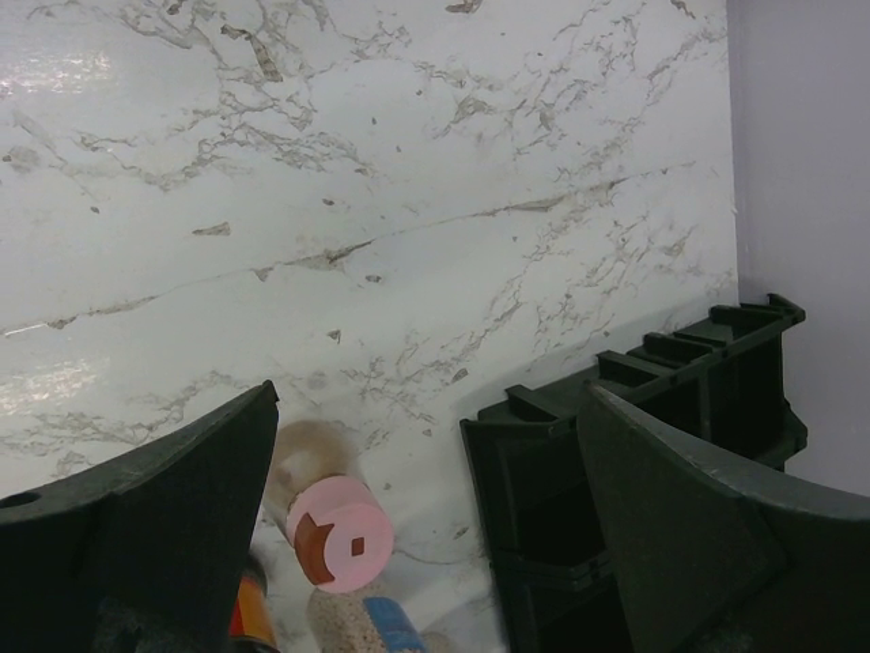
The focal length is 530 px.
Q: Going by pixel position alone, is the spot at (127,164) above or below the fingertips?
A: above
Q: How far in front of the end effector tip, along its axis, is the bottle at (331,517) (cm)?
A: 1.3
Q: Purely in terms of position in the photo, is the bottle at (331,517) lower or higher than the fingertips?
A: lower
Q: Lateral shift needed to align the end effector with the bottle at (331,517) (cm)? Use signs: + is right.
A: -4.6
